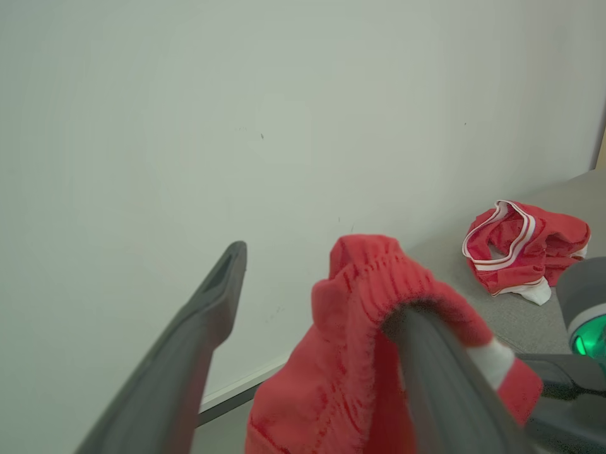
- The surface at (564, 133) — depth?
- ~1046 millimetres.
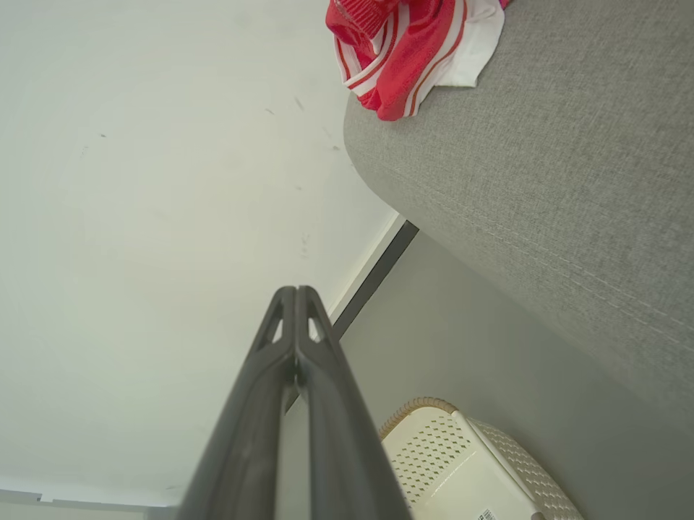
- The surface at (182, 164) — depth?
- ~554 millimetres.
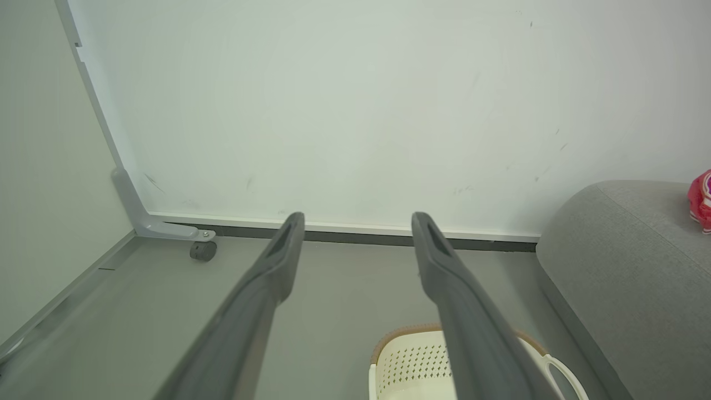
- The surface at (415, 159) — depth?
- ~666 millimetres.
